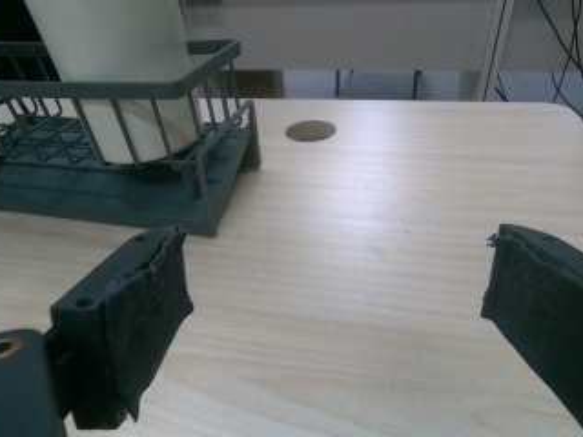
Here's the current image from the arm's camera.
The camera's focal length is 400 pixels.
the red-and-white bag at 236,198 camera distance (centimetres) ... No red-and-white bag in view
